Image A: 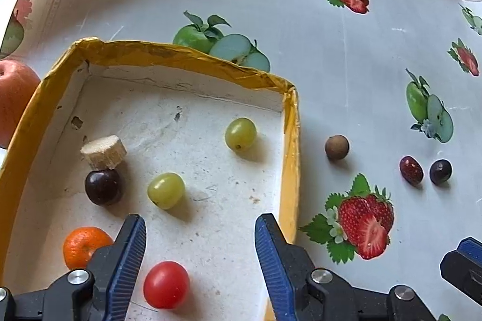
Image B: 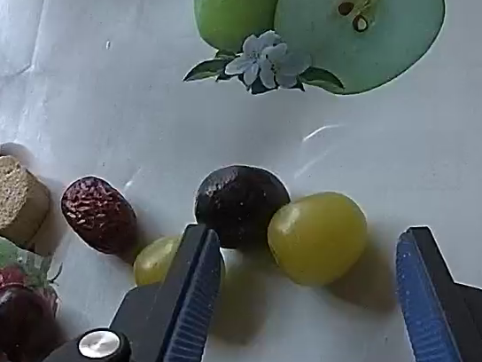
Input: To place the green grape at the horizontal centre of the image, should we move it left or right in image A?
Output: right
